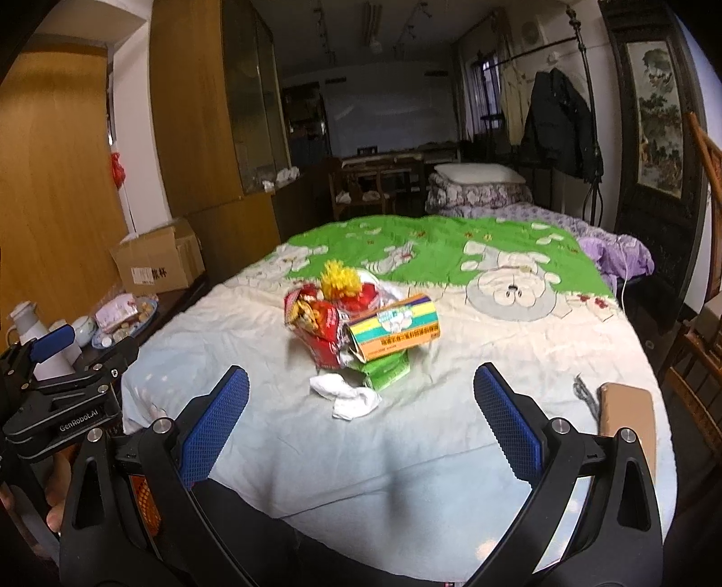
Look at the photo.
### Give an estimate of the distance between the spot at pixel x=441, y=505 and the spot at pixel x=176, y=113. (in centimetres) A rough figure will do. Spell it out.
one hundred forty-nine centimetres

### depth from camera for the spot at pixel x=391, y=202
(in centimetres) A rough figure will do. Spell it out.
two hundred ten centimetres

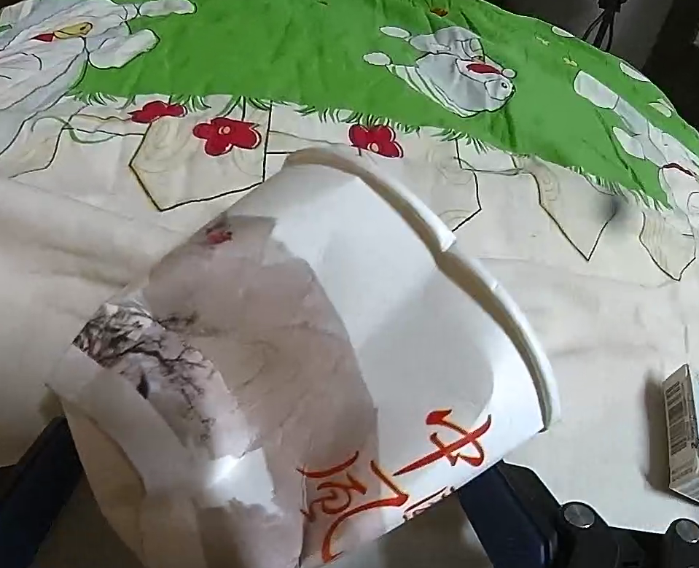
### Give an estimate of the distance between the spot at pixel x=57, y=248 and the spot at pixel x=356, y=519. (in centimetres) A rough figure will do. Spell it out.
twelve centimetres

### depth from camera for the spot at pixel x=57, y=248
(in centimetres) A rough figure will do. Spell it out.
twelve centimetres

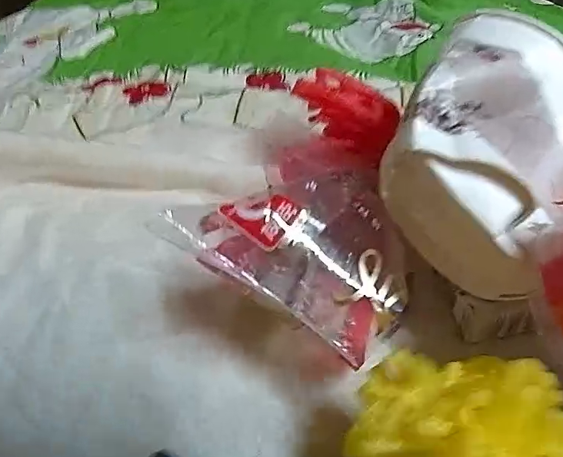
### Give an estimate of the distance between the spot at pixel x=408, y=421 and the spot at pixel x=81, y=452. (in centimetres) A rough figure will do. Spell it out.
nine centimetres

### depth from camera for the spot at pixel x=321, y=242
(in centimetres) A rough figure will do. Spell it out.
twelve centimetres

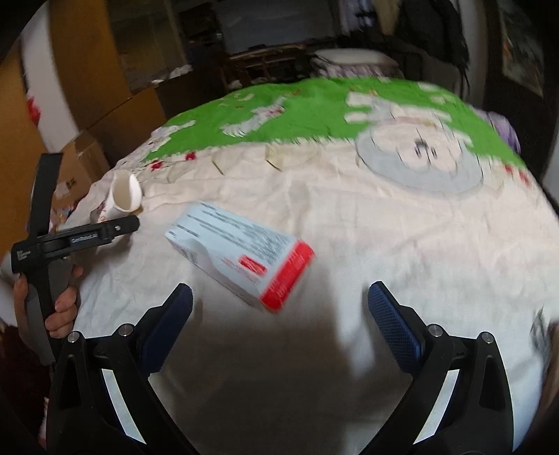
### Give an estimate of the distance between the spot at pixel x=374, y=330 and the spot at pixel x=193, y=222. (in centimetres) A rough figure will do. Spell it out.
fifteen centimetres

### depth from camera for the spot at pixel x=193, y=222
(in centimetres) A rough figure will do. Spell it out.
sixteen centimetres

